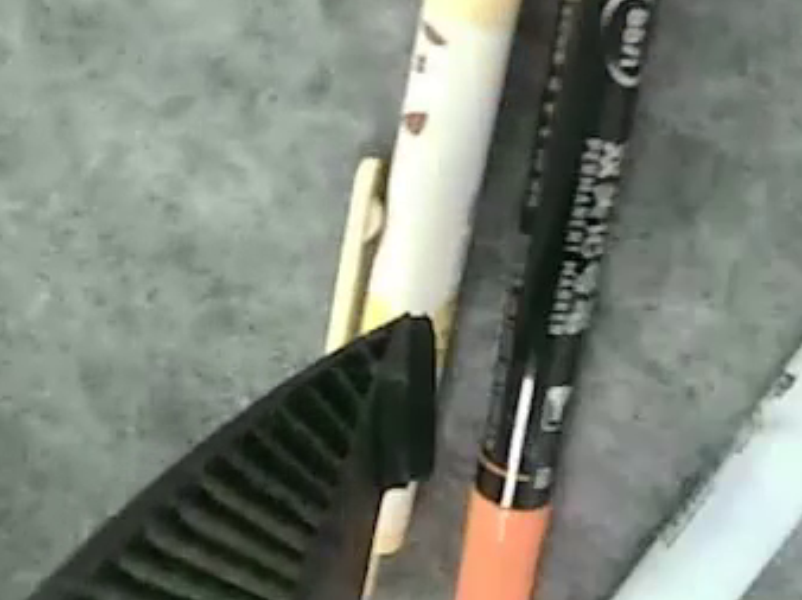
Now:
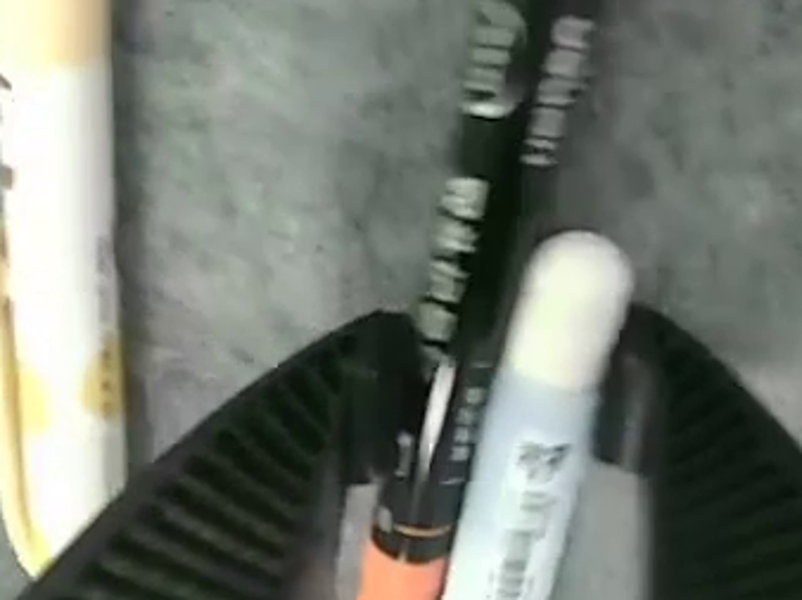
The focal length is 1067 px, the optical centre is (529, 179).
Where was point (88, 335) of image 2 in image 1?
[444, 282]
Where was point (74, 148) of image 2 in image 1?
[469, 107]
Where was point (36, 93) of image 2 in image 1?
[452, 53]
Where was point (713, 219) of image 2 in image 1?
out of view
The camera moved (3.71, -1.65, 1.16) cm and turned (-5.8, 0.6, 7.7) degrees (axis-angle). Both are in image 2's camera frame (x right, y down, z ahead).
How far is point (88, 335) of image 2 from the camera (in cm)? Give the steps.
Same point in image 1: (444, 282)
Lens distortion: small
Without the rotation = (444, 282) rotated by (5.8, -0.6, -7.7) degrees = (441, 185)
Parallax in x = 441 − 88 = 353 px
Pixels from centre = 441 − 529 = -88 px
Depth = (focal length × move right − pixels from centre × move ahead) / parallax = (1067 × 3.71 − (-88) × 1.16) / 353 = (3958.57 − (-102.08)) / 353 = 4060.65 / 353 = 11.5 cm
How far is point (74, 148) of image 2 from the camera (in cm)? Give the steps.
Same point in image 1: (469, 107)
Lens distortion: small
Without the rotation = (469, 107) rotated by (5.8, -0.6, -7.7) degrees = (441, 7)
Parallax in x = 441 − 74 = 367 px
Pixels from centre = 441 − 529 = -88 px
Depth = (focal length × move right − pixels from centre × move ahead) / parallax = (1067 × 3.71 − (-88) × 1.16) / 367 = (3958.57 − (-102.08)) / 367 = 4060.65 / 367 = 11.1 cm
